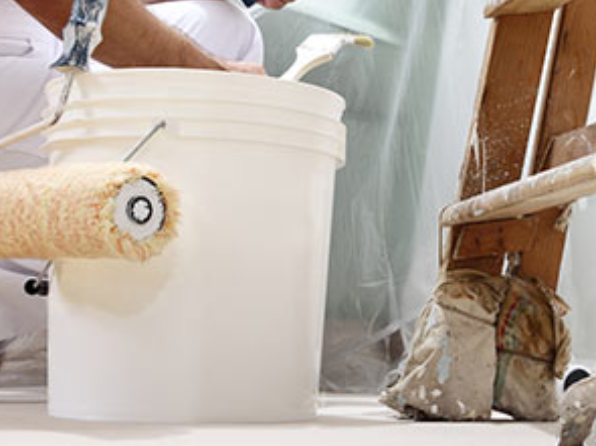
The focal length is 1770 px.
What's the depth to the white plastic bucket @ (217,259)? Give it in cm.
179
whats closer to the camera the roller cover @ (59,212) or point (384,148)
roller cover @ (59,212)
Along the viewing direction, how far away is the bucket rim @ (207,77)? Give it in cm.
179
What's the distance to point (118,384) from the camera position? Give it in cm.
179
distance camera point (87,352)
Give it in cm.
181
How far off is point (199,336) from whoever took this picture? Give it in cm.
178
